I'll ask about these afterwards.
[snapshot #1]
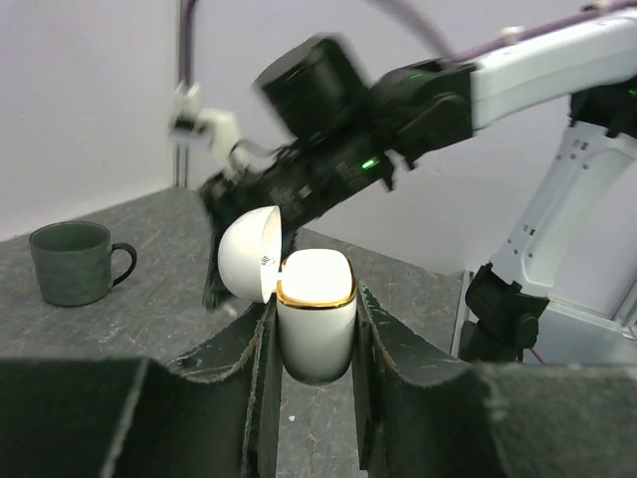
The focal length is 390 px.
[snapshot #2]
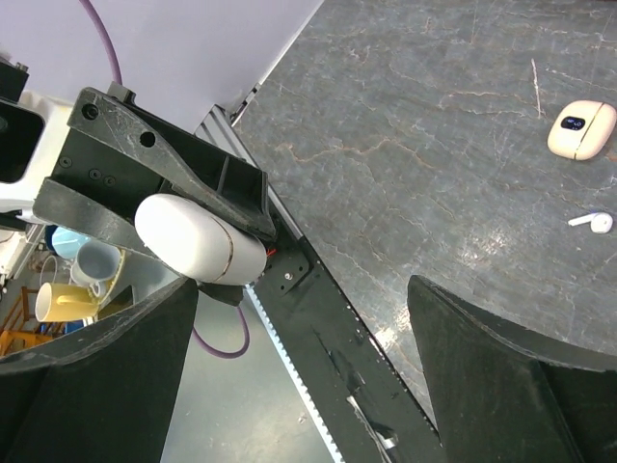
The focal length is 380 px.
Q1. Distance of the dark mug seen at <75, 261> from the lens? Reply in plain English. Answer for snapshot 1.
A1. Depth: 48.0 cm.

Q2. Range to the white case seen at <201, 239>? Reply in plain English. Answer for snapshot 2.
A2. The depth is 13.7 cm.

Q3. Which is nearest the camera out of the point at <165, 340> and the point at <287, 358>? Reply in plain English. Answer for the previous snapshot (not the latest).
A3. The point at <287, 358>, it seems.

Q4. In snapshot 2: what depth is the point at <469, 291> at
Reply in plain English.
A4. Roughly 39.0 cm from the viewpoint.

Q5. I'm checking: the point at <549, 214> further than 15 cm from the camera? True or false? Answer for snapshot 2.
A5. true

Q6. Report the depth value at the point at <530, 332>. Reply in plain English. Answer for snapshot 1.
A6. It's about 46.5 cm away.

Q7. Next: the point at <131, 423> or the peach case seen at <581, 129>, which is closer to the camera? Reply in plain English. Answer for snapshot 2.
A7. The closer one is the point at <131, 423>.

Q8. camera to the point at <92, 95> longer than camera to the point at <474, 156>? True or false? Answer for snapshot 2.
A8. false

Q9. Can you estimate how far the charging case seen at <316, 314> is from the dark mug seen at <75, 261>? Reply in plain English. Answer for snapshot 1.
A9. Looks like 48.9 cm.

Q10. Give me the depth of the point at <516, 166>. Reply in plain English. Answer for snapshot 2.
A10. Maybe 38.6 cm.

